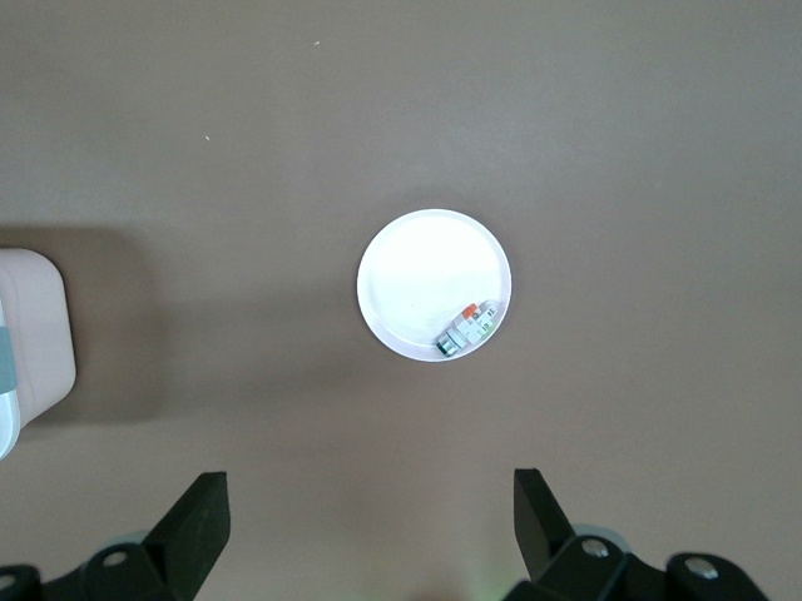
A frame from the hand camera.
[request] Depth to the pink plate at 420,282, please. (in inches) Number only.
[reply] 23.5
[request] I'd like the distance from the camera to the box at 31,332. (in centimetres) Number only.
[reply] 52.1
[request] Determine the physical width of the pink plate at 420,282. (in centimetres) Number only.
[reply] 18.7
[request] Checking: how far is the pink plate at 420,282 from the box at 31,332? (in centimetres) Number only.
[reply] 43.5
